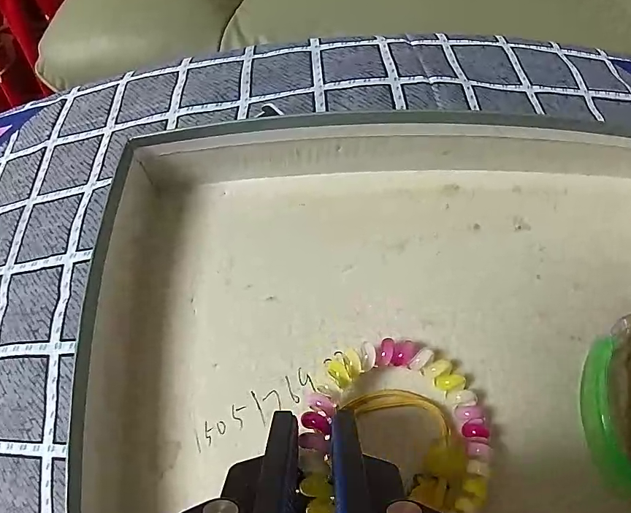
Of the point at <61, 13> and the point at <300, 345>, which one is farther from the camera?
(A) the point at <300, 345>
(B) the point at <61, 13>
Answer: B
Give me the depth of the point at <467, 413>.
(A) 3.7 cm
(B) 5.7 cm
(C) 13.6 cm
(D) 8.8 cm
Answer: C
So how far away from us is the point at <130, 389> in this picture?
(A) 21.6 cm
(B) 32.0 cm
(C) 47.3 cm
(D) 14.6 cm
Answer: D
